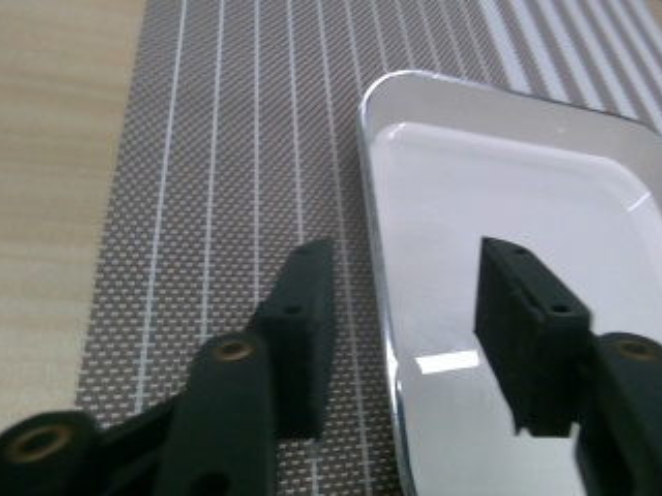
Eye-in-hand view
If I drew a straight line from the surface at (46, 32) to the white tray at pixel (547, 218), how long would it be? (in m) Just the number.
0.179
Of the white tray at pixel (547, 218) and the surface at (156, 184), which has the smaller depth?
surface at (156, 184)
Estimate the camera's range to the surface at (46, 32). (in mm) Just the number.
144
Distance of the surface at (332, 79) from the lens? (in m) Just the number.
0.168
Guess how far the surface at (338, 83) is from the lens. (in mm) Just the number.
168
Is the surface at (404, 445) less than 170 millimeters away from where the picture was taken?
yep
